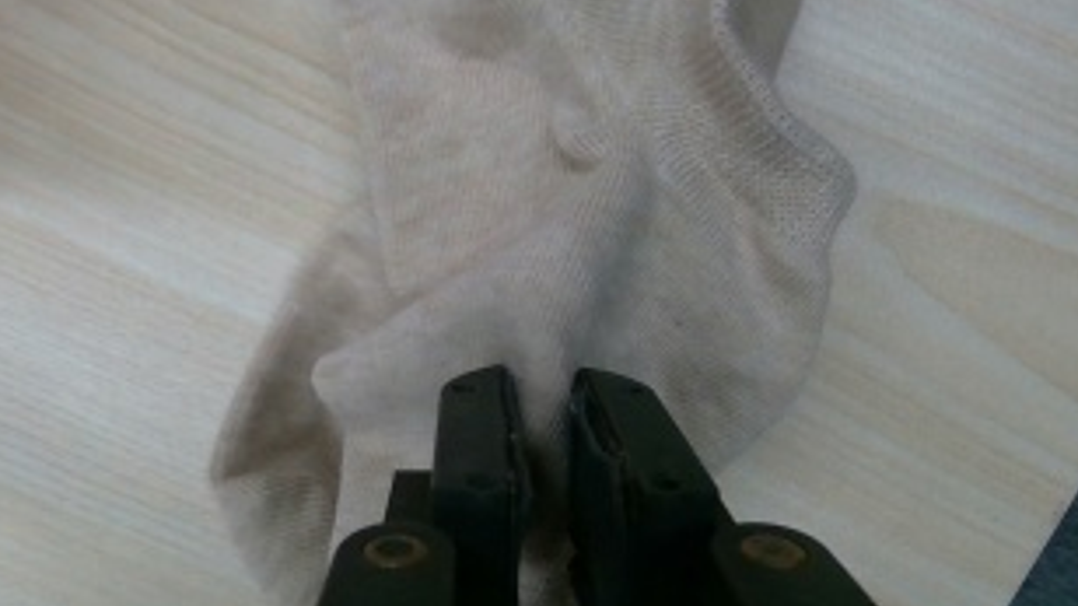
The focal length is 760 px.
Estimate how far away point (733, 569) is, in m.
0.069
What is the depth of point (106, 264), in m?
0.146
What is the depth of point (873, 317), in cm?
13.8
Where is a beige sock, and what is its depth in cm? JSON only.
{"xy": [593, 225], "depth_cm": 11.0}
